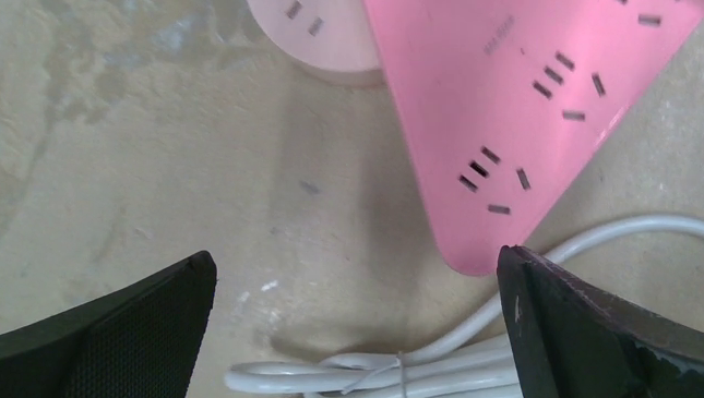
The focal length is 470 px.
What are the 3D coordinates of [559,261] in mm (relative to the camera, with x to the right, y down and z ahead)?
(94, 28, 206)

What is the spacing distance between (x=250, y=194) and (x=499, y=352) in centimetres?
13.8

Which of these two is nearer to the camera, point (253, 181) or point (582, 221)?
point (582, 221)

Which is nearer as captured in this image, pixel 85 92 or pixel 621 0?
pixel 621 0

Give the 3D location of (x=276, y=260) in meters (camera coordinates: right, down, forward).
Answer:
(-0.037, 0.030, 0.239)

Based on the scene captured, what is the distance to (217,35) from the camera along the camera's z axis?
0.242m

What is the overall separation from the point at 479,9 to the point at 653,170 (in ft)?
0.379

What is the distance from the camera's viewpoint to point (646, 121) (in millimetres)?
203

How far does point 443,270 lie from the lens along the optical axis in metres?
0.223

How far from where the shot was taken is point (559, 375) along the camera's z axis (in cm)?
11.0

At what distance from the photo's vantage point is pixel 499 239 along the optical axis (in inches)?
6.31

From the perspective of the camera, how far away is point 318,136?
0.233m

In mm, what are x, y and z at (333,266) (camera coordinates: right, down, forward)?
(-9, 33, 233)

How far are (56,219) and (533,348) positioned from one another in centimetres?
24.9

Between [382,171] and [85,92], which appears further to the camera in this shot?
[85,92]

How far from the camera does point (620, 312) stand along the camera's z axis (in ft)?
0.298

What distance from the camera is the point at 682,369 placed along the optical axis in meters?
0.063

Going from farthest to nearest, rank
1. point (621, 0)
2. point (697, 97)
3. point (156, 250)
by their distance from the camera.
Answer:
1. point (156, 250)
2. point (697, 97)
3. point (621, 0)

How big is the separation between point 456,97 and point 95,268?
21.0 centimetres

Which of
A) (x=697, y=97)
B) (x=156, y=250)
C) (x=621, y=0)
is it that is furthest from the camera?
(x=156, y=250)

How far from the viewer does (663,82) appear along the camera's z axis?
0.658ft

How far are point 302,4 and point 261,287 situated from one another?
0.136 metres

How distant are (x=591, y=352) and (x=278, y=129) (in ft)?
0.592
